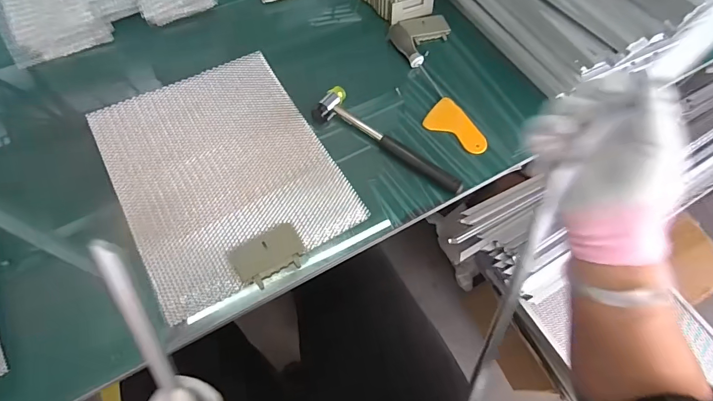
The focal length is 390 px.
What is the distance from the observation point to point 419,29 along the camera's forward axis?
699 mm

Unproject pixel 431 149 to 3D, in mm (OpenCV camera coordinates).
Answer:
(188, -130, 1007)

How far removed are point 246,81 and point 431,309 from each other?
2.870 ft

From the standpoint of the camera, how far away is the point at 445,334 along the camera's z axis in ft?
3.907

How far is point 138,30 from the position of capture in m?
0.624

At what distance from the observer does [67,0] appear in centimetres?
53.2

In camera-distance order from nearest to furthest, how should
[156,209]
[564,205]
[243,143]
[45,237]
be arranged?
[564,205]
[156,209]
[243,143]
[45,237]

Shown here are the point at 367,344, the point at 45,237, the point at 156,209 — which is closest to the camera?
the point at 156,209

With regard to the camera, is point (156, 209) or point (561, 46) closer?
point (156, 209)

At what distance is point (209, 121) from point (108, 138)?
13.6 centimetres

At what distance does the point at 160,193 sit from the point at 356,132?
286mm

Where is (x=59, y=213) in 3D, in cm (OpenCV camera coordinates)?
(-65.5, 2.8, 84.0)

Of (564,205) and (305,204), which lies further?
(305,204)

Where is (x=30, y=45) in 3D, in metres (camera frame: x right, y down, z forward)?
(-0.452, -0.215, 0.513)

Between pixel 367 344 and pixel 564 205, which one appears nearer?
pixel 564 205

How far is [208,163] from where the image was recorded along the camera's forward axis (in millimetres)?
541

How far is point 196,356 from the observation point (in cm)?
64.9

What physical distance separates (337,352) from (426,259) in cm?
57.7

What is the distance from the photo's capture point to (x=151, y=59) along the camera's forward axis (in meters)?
0.658

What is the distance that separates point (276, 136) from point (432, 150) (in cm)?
53.7

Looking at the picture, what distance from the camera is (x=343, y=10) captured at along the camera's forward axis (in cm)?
76.4

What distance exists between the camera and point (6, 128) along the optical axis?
0.891 meters

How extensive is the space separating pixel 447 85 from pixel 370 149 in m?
0.347
